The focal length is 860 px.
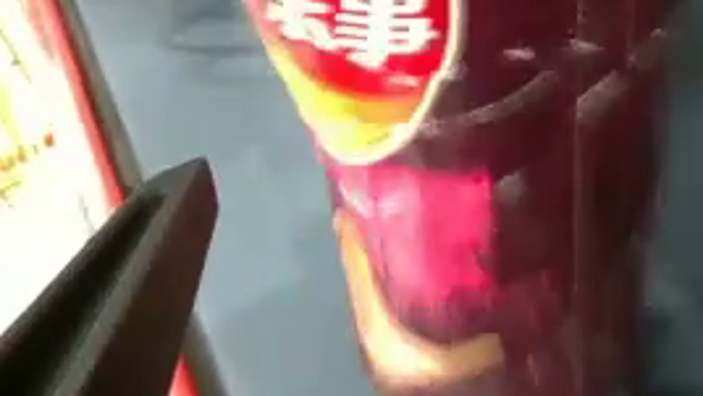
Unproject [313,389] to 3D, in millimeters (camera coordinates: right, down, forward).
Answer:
(-10, 56, 256)

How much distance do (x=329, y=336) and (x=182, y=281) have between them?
0.156m

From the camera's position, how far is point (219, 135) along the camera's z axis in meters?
0.329

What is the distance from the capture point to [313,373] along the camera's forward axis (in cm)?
25.9

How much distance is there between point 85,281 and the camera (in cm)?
10.0

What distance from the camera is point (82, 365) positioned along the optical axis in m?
0.088

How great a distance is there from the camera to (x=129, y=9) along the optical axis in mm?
394

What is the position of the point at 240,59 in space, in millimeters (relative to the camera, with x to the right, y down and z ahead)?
(-43, -56, 356)

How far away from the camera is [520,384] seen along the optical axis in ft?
0.536

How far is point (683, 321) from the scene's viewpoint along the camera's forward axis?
24.7 centimetres

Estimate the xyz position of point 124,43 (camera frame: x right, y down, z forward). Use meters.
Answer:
(-0.092, -0.064, 0.377)

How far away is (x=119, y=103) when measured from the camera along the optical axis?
0.351m

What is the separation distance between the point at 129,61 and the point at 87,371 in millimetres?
296

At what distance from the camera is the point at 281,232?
0.295 meters
